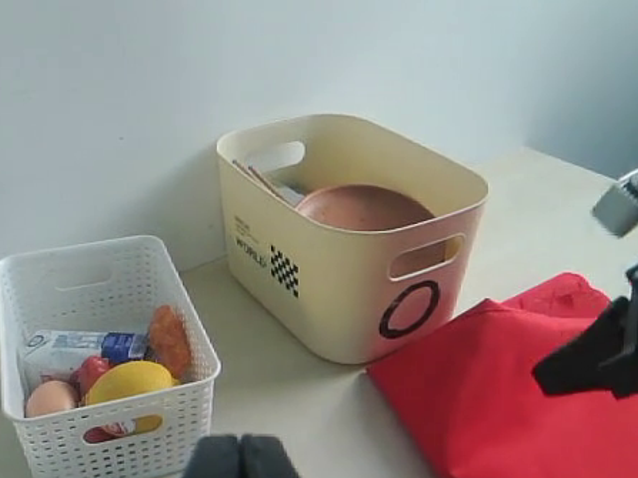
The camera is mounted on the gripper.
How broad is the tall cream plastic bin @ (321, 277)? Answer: 23.9 cm or so.
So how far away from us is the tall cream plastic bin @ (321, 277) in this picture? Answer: The tall cream plastic bin @ (321, 277) sits about 59.2 cm away.
